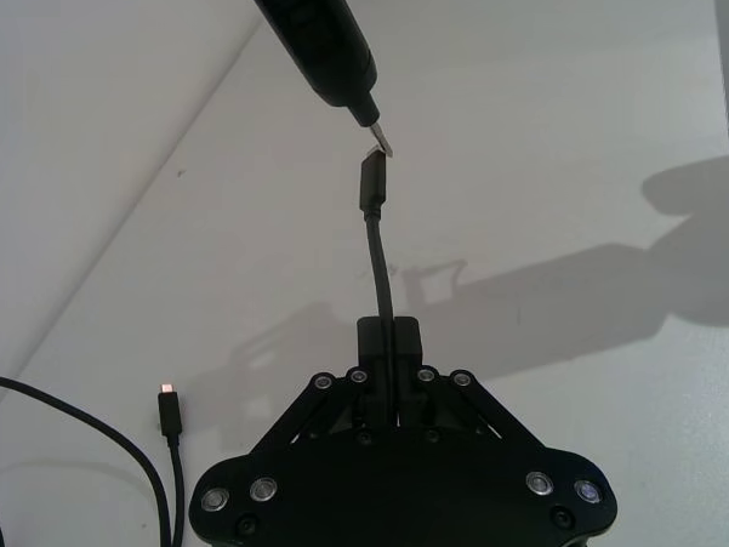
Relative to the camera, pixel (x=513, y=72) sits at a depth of 0.463 m.
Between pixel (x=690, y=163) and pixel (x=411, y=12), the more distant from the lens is pixel (x=411, y=12).
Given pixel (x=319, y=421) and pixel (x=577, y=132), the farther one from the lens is pixel (x=577, y=132).
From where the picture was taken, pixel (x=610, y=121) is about 0.386 m away.
